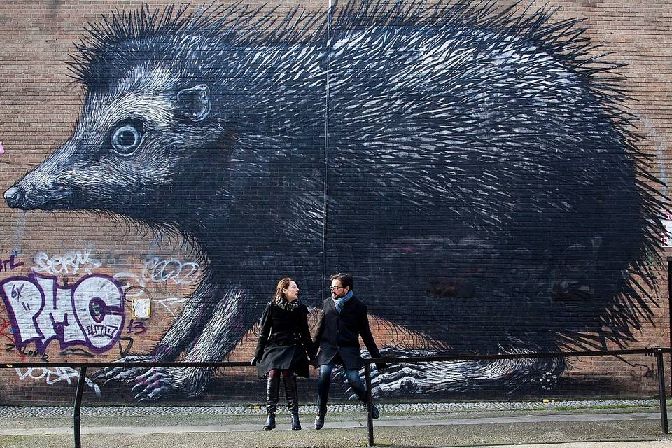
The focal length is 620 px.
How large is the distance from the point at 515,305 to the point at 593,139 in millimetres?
2607

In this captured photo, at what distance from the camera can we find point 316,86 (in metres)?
8.88

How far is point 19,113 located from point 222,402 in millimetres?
5010

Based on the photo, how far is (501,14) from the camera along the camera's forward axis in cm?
899

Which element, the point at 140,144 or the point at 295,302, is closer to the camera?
the point at 295,302

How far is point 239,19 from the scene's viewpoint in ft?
29.5

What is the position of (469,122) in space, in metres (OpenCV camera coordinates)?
(1.89, -1.43, 8.84)

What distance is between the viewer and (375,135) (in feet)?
28.9

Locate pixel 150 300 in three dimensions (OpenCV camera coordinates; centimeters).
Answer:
(-258, 106, 866)

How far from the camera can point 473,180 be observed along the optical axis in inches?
345

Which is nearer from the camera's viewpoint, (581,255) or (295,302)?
(295,302)

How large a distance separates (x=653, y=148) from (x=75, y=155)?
8186mm

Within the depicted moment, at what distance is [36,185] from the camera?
29.0ft

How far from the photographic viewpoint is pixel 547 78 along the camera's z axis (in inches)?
350

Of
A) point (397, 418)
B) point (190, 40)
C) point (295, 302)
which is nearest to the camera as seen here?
point (295, 302)

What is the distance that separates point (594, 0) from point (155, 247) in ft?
23.6

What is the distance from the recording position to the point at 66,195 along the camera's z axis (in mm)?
8820

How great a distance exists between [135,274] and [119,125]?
2150 mm

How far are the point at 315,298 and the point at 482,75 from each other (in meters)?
3.96

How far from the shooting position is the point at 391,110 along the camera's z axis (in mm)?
8852

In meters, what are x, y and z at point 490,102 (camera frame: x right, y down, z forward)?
(2.19, -1.72, 8.86)

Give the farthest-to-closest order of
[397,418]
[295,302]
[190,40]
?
[190,40] > [397,418] > [295,302]

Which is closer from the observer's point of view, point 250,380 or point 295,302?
point 295,302
